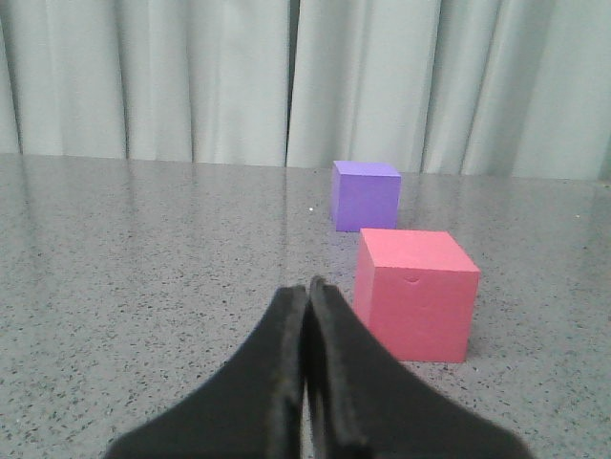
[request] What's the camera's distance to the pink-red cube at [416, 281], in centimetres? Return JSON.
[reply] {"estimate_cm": 26.1}
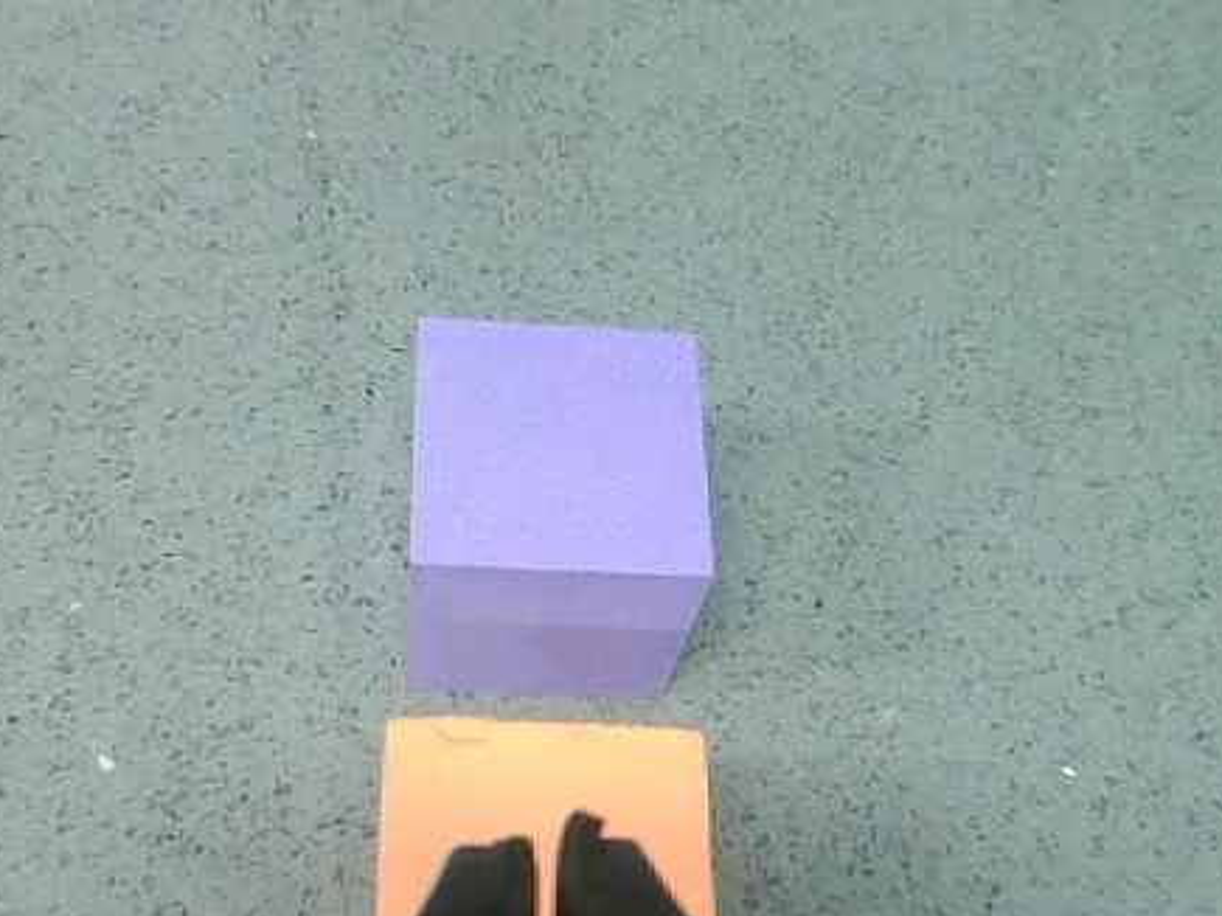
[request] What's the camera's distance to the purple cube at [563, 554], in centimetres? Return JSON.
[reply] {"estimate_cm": 27.2}
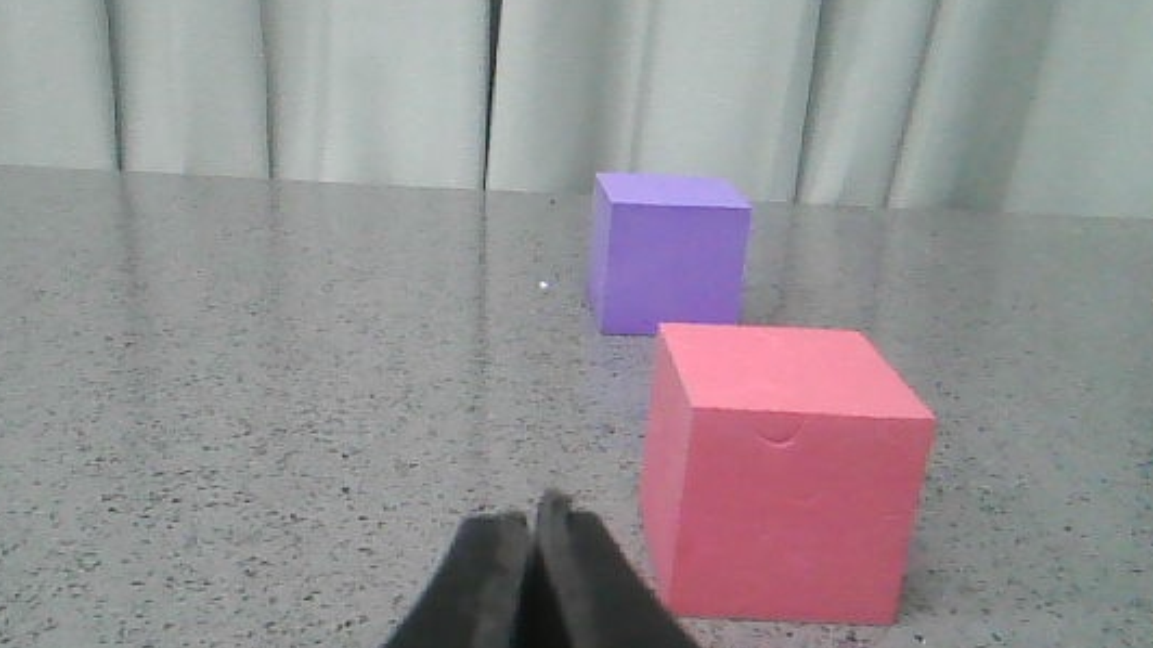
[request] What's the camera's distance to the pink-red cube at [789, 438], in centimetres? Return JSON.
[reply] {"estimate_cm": 25.6}
